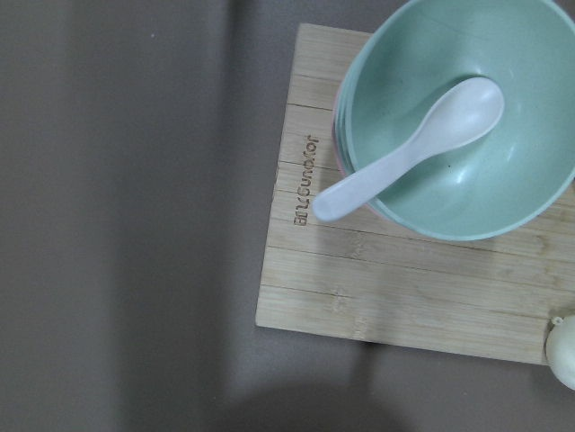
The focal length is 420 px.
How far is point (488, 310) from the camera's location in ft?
1.105

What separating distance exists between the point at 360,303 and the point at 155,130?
0.707 ft

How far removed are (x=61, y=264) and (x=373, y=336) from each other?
26.0cm

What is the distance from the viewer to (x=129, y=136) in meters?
0.334

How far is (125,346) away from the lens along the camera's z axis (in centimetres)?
34.2

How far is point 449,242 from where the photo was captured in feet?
1.094

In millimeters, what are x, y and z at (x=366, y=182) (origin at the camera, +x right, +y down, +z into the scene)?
(41, -17, 219)

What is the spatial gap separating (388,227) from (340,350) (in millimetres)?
110

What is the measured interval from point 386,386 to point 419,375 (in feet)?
0.093

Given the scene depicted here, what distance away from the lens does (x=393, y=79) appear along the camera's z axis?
26.0cm

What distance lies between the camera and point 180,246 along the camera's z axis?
33.9cm

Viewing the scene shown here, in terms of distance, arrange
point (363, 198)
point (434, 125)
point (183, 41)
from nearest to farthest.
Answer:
1. point (363, 198)
2. point (434, 125)
3. point (183, 41)

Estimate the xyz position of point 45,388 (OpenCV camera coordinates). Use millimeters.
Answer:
(-201, 144, 343)

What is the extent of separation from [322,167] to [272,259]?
8.3 centimetres

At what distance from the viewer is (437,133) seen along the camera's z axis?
0.255m

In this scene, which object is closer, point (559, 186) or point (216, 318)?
point (559, 186)

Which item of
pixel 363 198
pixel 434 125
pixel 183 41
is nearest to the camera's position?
pixel 363 198

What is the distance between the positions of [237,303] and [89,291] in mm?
121

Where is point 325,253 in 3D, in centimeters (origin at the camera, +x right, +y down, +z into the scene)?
(3.0, 3.1, 33.1)

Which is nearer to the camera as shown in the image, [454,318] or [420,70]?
[420,70]

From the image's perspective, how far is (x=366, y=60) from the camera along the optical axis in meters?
0.225

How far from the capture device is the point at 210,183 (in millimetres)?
337
